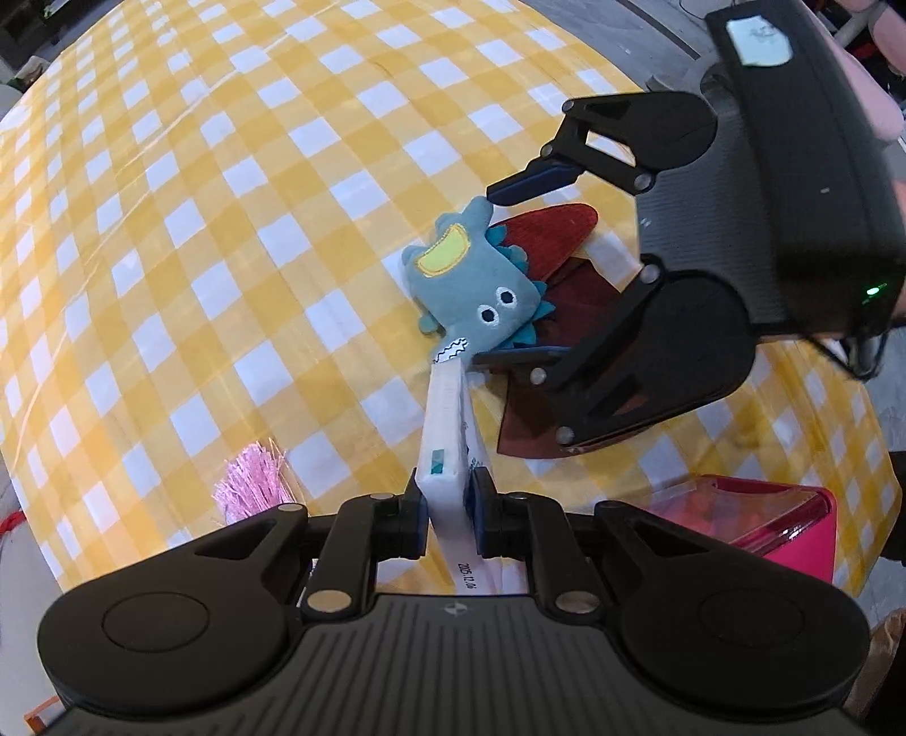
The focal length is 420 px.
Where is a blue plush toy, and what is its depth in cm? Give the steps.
Pixel: (476, 292)
Endpoints: (424, 305), (526, 261)
Size in the image = √((526 - 424)² + (305 - 261)²) = 111 px
True size ≈ 6.1 cm
Distance = focal length × true size / size in the image = 420 × 6.1 / 111 = 23.1 cm
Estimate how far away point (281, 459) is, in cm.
22.4
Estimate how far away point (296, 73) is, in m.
0.25
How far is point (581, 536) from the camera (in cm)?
9.2
